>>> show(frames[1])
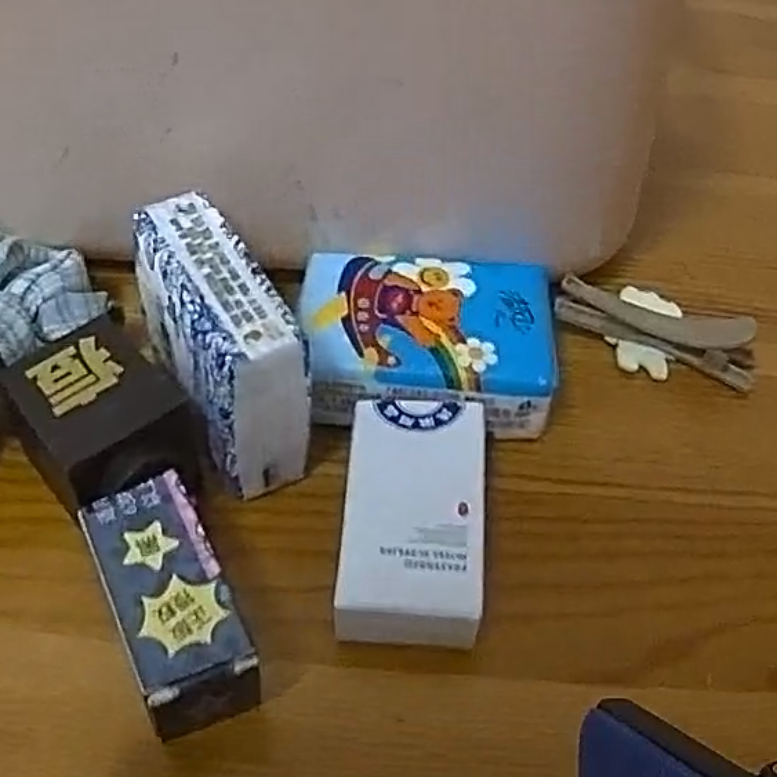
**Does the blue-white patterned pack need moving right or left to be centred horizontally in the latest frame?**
Right

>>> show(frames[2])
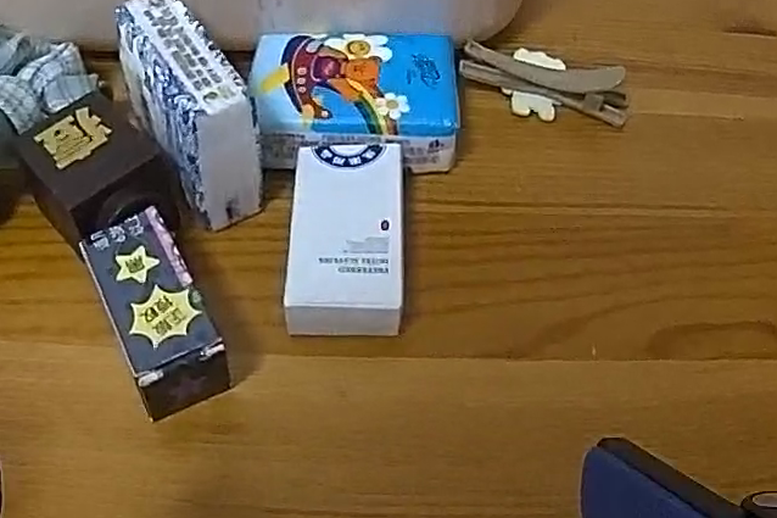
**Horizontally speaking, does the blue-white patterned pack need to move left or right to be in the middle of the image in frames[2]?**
Right

